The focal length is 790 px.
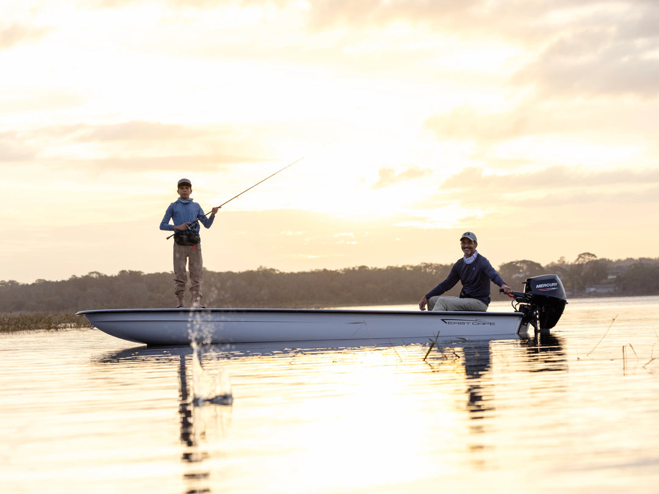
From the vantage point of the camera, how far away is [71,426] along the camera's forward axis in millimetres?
6208

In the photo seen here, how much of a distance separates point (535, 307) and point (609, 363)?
21.0ft

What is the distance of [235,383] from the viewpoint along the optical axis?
8.70 metres

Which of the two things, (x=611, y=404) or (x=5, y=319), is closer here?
(x=611, y=404)

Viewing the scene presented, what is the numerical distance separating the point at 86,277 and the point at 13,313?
25.6 m

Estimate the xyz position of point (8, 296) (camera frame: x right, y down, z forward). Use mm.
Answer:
(-26680, 4090, 66124)

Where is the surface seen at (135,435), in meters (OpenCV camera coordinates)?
(-1.38, 1.35, 5.67)

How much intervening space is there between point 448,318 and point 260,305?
46.5m

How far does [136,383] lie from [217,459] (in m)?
4.57

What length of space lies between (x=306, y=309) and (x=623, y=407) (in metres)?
9.31

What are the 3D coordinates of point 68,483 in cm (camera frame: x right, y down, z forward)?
(-143, 130, 435)

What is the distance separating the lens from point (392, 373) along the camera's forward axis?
947cm

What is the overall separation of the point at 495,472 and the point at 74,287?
6881 centimetres

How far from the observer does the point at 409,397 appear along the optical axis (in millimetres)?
7268

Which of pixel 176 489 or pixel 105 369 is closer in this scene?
pixel 176 489

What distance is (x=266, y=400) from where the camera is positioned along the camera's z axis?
733 cm

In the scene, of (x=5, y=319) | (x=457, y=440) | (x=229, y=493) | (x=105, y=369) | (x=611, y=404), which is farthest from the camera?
(x=5, y=319)

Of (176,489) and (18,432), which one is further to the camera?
(18,432)

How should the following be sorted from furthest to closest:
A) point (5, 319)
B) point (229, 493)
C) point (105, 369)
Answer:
point (5, 319)
point (105, 369)
point (229, 493)

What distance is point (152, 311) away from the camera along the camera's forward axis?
1484 centimetres

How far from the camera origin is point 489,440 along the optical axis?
5.11m

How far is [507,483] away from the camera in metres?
4.04

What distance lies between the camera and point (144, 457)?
16.2 ft
